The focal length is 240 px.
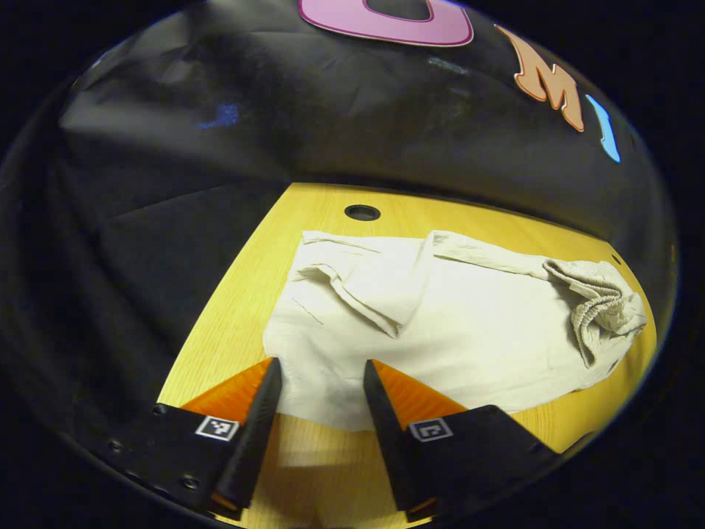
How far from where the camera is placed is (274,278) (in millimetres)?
210

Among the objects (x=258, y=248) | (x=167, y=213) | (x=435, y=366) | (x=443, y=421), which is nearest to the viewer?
(x=443, y=421)

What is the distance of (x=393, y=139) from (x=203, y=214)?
36.2cm

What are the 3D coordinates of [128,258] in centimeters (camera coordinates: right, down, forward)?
(-41.3, -1.5, 28.7)

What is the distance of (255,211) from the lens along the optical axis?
15.61 inches

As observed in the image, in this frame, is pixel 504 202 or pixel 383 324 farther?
pixel 504 202

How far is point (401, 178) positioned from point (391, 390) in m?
0.401

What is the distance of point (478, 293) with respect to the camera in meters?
0.211

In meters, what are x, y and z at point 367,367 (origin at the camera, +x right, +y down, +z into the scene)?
(0.011, 0.072, 0.133)

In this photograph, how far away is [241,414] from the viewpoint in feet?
0.225

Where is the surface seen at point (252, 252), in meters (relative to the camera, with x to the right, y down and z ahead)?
(-0.107, -0.015, 0.236)

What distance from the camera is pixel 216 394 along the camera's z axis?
0.259 ft

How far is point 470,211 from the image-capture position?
0.416 meters

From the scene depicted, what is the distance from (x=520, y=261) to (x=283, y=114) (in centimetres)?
42.4

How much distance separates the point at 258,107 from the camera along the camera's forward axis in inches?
10.75

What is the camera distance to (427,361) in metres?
0.151

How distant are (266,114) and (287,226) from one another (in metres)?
0.225

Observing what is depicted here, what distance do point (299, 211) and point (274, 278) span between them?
0.157 m

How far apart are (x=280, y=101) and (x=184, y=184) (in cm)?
22.6

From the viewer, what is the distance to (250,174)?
35.5 centimetres

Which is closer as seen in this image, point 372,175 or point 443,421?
point 443,421

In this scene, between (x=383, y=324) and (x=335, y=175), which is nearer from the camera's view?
(x=383, y=324)

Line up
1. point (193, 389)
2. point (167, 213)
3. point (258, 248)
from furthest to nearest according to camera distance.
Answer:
point (167, 213) > point (258, 248) > point (193, 389)
